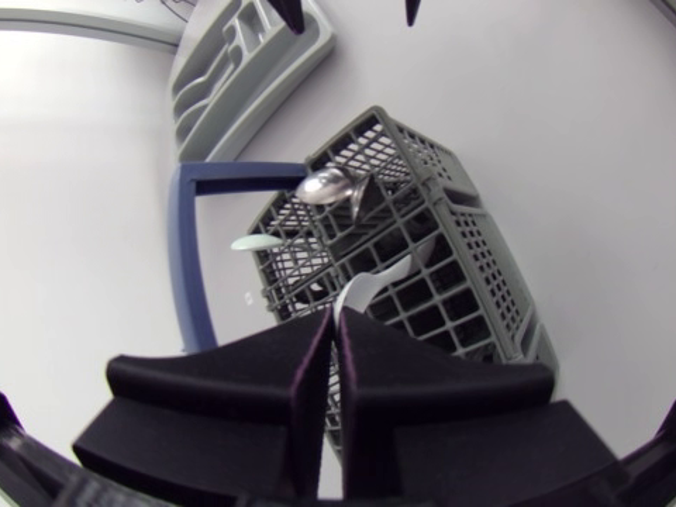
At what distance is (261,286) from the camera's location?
0.446 meters

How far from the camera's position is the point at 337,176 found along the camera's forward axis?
0.177m

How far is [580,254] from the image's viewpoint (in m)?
0.191

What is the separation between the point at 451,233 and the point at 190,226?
130 mm

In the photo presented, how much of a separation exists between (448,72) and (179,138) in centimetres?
47.9

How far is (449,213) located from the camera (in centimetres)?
16.1

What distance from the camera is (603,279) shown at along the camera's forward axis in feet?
0.587

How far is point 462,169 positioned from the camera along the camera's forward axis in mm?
244

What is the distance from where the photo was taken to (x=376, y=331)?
8.1 cm

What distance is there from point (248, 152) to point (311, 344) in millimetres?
429

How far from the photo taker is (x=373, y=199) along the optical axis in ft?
0.602

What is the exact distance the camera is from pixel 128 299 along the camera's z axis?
1.895 ft

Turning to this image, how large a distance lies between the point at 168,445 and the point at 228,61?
59.2 cm

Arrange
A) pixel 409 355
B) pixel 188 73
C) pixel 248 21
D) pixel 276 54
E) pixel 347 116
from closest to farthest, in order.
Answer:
pixel 409 355 → pixel 347 116 → pixel 276 54 → pixel 248 21 → pixel 188 73

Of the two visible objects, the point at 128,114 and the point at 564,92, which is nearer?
the point at 564,92

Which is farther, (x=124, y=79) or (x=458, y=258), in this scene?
(x=124, y=79)

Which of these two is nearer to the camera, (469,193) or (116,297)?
(469,193)

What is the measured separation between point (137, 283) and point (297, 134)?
1.666 feet

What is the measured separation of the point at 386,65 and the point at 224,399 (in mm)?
331

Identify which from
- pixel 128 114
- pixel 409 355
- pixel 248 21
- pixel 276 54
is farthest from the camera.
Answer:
pixel 128 114

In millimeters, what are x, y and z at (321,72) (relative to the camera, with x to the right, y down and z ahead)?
(-20, -217, 341)

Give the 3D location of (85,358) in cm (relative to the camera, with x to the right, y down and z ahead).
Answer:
(-48.9, 21.6, 45.3)

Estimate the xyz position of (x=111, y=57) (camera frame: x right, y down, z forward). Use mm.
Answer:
(-826, -689, 772)
